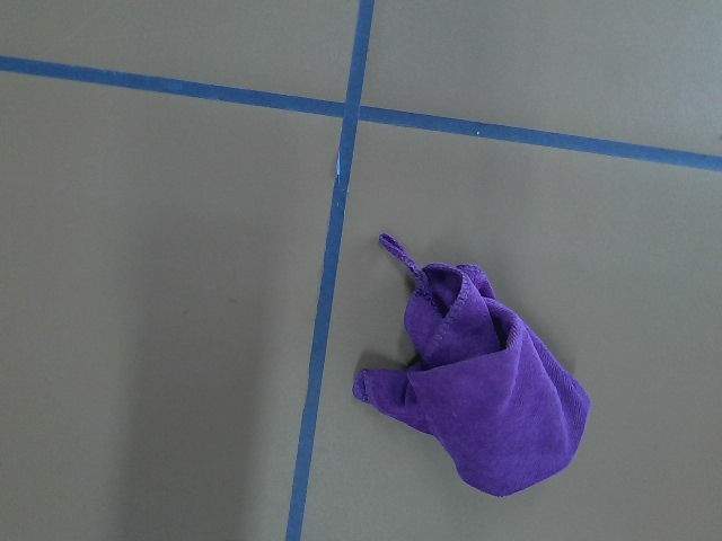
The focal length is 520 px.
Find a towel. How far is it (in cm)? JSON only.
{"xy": [487, 389], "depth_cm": 28.6}
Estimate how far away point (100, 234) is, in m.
0.353
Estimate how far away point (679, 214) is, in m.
0.364
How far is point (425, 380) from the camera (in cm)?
29.7
